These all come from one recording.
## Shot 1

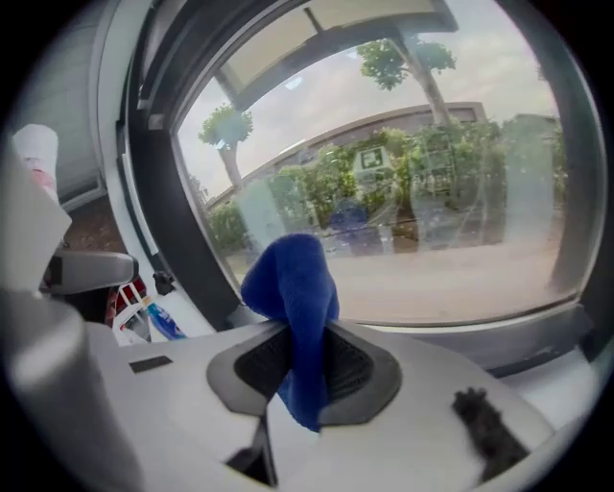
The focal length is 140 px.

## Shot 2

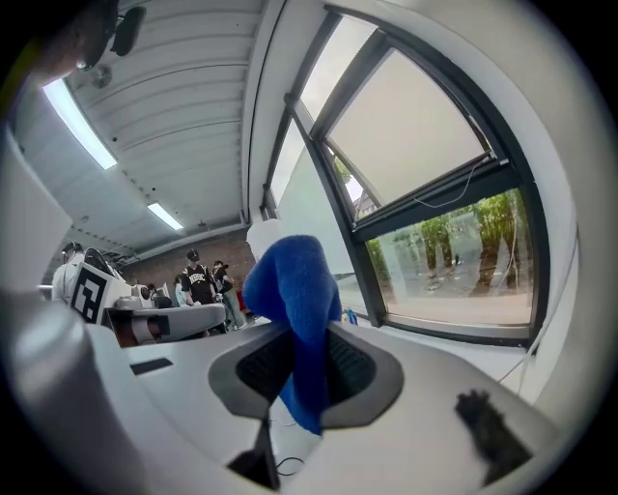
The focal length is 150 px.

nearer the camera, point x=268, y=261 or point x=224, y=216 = point x=268, y=261
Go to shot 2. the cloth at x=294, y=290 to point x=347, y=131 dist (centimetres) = 119.4
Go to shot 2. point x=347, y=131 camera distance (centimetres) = 87.4
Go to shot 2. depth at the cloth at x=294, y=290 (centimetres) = 9.0
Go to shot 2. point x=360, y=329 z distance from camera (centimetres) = 7.8
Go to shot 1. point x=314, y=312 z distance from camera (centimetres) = 8.9
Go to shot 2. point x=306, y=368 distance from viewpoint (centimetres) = 7.9
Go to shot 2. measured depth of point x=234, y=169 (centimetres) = 217.9
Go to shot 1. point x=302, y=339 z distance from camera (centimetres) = 8.5
